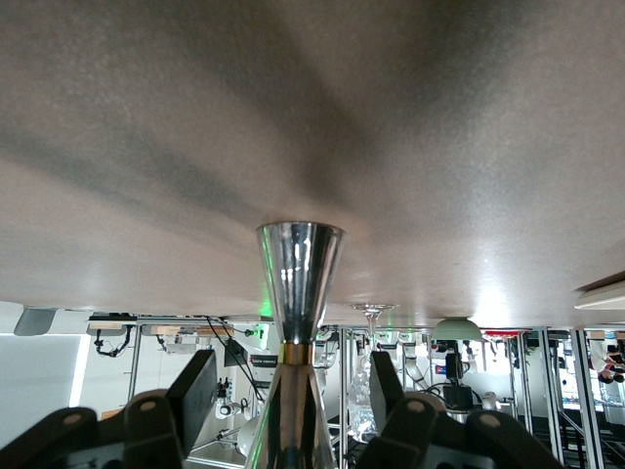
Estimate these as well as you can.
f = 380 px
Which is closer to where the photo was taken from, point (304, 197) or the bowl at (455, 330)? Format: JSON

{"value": "point (304, 197)"}

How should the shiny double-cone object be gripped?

Close the jaws gently around its narrow middle, since the polished surface may be slippery.

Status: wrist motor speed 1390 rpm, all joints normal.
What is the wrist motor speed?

The wrist motor speed is 1390 rpm.

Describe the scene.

The view appears upside down, with a plain greyish tabletop filling the upper part of the image. A polished metal double cone stands between two black gripper fingers, with a clear glass and a pale green bowl-like item further back. Behind them is a bright workspace with metal frames, cables and equipment.

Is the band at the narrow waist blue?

No, it's gold.

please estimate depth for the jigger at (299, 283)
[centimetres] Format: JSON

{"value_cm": 15.7}

